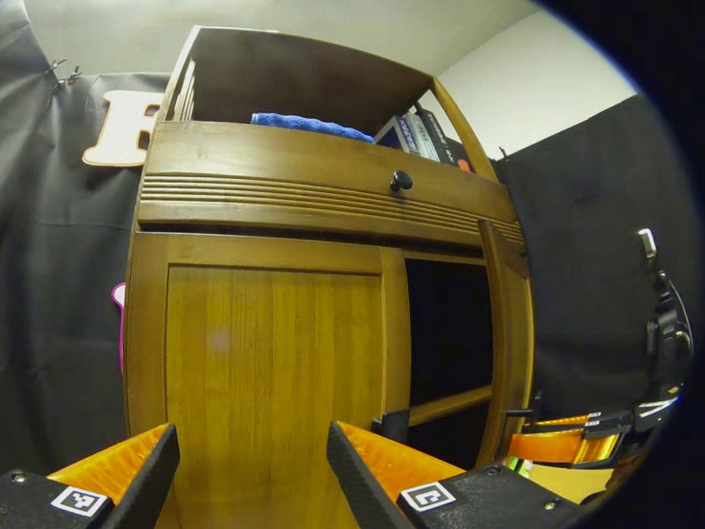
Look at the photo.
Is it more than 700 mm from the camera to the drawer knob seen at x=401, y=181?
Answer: No.
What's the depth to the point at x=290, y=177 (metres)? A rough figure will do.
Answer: 0.28 m.
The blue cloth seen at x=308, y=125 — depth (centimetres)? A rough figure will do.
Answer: 35 cm.
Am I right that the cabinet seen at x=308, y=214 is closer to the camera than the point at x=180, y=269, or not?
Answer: No.
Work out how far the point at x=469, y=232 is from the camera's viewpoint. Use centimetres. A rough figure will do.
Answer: 38 cm.
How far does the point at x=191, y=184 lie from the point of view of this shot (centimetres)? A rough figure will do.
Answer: 24 cm.
